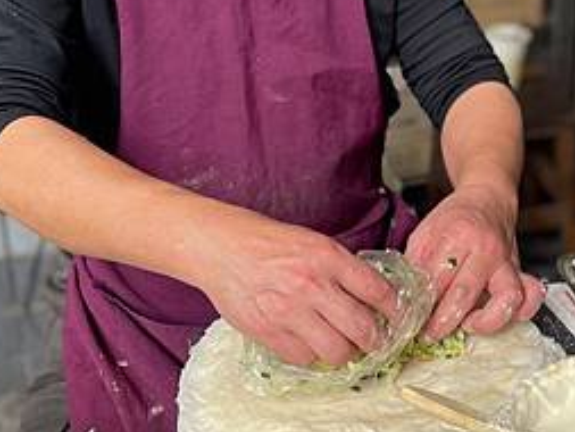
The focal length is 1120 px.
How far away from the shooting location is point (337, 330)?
124 cm

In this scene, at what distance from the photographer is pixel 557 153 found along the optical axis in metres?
3.72

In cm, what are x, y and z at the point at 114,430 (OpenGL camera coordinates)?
(-25, -32, -175)

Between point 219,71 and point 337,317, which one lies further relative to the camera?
point 219,71

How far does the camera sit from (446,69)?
1740mm

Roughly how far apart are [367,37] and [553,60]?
234cm

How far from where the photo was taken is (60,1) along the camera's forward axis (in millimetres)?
1558

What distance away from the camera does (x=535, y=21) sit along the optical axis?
3713mm

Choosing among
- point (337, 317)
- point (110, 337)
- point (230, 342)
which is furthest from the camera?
point (110, 337)

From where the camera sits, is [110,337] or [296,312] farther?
[110,337]

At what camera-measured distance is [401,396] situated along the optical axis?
136 cm

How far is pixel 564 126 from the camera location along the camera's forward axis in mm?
3690

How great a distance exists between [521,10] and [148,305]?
2.27 metres

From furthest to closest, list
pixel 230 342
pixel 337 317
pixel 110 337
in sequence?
pixel 110 337, pixel 230 342, pixel 337 317

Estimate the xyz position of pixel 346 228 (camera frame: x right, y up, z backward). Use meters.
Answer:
(0.10, -0.02, -1.81)

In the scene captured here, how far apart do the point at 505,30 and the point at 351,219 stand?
5.19 feet

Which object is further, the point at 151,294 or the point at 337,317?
the point at 151,294

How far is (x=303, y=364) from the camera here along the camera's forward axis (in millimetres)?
1320

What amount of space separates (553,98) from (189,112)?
244cm

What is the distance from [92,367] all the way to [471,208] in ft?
2.17

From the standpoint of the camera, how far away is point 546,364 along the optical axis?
1.39 meters

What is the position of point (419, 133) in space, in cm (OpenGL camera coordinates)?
(38, 24, -325)

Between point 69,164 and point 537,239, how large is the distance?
108 inches
